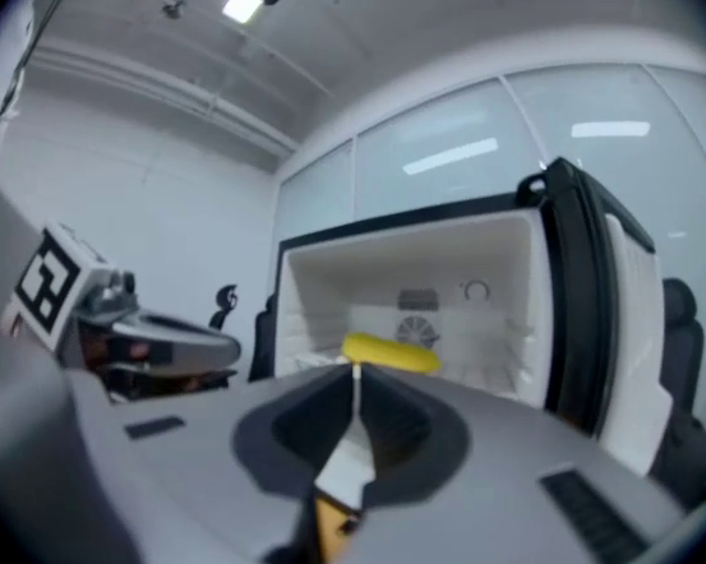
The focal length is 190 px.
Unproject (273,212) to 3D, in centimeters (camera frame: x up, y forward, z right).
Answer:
(73.7, 188.5, -84.7)

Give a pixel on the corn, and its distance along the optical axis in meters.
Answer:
[391,354], 0.254 meters

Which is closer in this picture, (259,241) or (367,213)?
(367,213)

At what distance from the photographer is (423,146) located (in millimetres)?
901

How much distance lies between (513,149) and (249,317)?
2229mm

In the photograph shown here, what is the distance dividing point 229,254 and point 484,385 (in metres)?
1.954

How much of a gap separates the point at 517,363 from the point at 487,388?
0.051 metres

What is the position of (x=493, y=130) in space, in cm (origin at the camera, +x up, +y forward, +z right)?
(73.4, 65.3, 69.2)

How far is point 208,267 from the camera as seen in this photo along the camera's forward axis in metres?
1.448

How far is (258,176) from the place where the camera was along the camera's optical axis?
1.865m

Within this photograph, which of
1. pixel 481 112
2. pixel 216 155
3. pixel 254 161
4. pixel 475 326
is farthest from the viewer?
pixel 254 161

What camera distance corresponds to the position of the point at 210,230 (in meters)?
1.471

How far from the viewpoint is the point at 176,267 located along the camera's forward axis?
1249 millimetres

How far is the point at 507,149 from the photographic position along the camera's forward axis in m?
0.619

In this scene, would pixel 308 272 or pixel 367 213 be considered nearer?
pixel 308 272

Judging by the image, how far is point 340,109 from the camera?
1444 mm

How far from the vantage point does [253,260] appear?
177.1cm

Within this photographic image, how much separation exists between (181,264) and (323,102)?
7.315 feet
